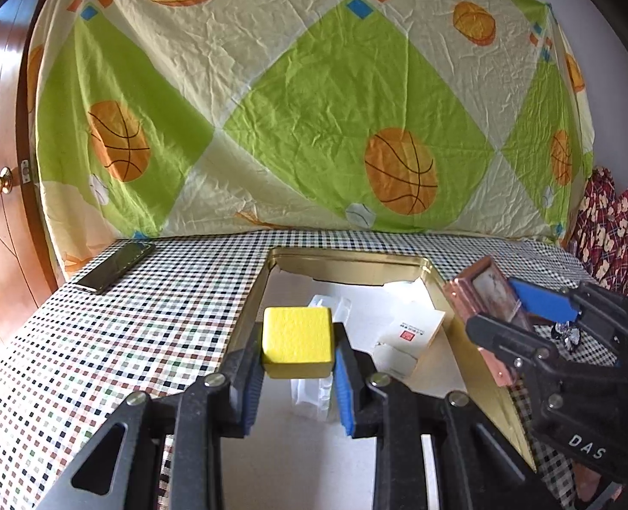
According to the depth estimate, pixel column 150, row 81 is thirty-one centimetres from the camera.
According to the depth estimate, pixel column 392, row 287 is thirty-two centimetres from the camera.
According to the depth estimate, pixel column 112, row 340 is twenty-one centimetres from the camera.
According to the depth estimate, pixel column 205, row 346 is twenty-two centimetres from the camera.
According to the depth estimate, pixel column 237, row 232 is forty-eight centimetres from the camera.
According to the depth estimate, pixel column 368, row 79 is thirty-six centimetres from the camera.
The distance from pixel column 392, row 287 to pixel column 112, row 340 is thirty-four centimetres.
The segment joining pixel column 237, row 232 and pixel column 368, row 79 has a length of thirty-six centimetres.
